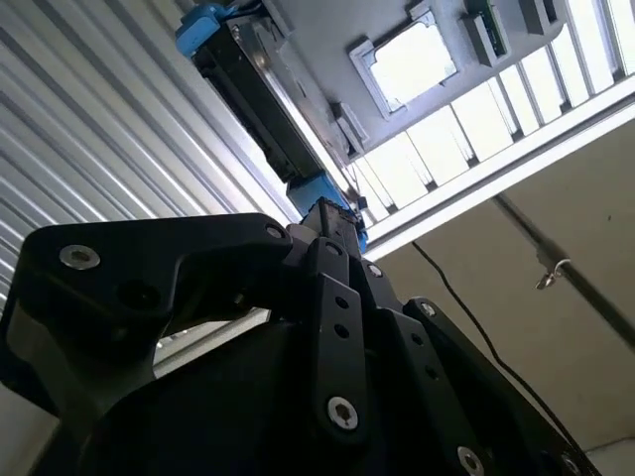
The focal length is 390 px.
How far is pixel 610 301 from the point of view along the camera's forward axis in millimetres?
425

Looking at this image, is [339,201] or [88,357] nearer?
[88,357]

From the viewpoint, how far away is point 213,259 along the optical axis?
9.0 centimetres

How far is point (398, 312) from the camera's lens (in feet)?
0.320

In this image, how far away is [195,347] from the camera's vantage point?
44.5 cm

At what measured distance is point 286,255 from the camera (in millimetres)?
106

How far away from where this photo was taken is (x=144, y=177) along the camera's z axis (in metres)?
0.335

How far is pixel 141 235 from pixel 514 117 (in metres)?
0.317

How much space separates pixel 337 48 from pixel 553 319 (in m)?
1.334

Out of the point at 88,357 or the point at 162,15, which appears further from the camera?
the point at 162,15

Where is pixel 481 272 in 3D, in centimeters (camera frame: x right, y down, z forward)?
(50.9, 9.5, 121.3)

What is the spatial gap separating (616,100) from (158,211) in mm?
391

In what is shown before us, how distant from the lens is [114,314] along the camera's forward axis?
62 millimetres

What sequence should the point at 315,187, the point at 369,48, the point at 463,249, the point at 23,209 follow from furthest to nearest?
the point at 463,249 → the point at 23,209 → the point at 369,48 → the point at 315,187

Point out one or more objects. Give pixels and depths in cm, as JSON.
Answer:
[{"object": "disk", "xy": [263, 94], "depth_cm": 15.3}, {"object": "holder", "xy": [327, 41], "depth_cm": 27.2}]

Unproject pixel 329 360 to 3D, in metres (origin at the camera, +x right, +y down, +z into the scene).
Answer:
(0.002, 0.022, 0.071)

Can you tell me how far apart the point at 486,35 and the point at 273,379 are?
0.883 feet

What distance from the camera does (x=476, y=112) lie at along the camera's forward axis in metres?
0.309
